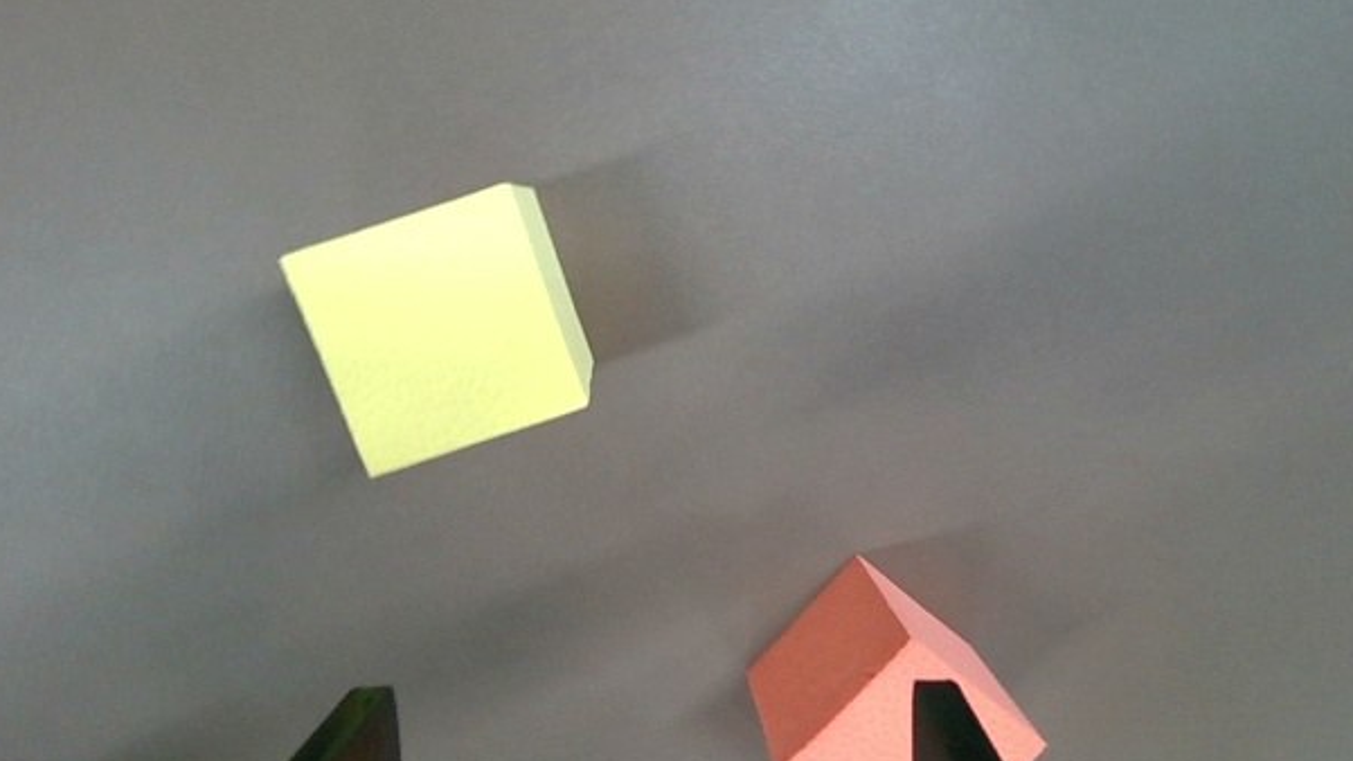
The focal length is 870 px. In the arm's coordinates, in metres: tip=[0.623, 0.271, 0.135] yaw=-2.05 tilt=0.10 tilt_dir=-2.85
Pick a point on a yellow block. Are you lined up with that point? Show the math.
Yellow block: pixel (442, 320)
Going straight down, the gripper lands at: (650, 480)
Gap right in the picture: about -0.052 m
Gap up in the picture: about 0.064 m
Picture right, in the arm's axes = (cos(yaw), sin(yaw)) = (cos(-2.05), sin(-2.05)) = (-0.461, -0.887)
Picture up, in the arm's axes = (-sin(yaw), cos(yaw)) = (0.887, -0.461)
Move = gap right * picture right + gap up * picture up = -0.052 * (-0.461, -0.887) + 0.064 * (0.887, -0.461) = (0.081, 0.017) m
Target = tip + move = (0.623, 0.271) + (0.081, 0.017) = (0.704, 0.288) m
Distance to move = sqrt(0.081^2 + 0.017^2) = 0.083 m
Lined up (within 0.02 m)? 0.083 >= 0.02, so no
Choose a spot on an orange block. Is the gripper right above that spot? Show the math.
Orange block: pixel (831, 683)
Going straight down, the gripper lands at: (650, 480)
Gap right in the picture: about 0.054 m
Gap up in the picture: about -0.054 m
Picture right, in the arm's axes = (cos(yaw), sin(yaw)) = (cos(-2.05), sin(-2.05)) = (-0.461, -0.887)
Picture up, in the arm's axes = (-sin(yaw), cos(yaw)) = (0.887, -0.461)
Move = gap right * picture right + gap up * picture up = 0.054 * (-0.461, -0.887) + (-0.054) * (0.887, -0.461) = (-0.073, -0.023) m
Target = tip + move = (0.623, 0.271) + (-0.073, -0.023) = (0.550, 0.248) m
Distance to move = sqrt((-0.073)^2 + (-0.023)^2) = 0.077 m
Lined up (within 0.02 m)? 0.077 >= 0.02, so no
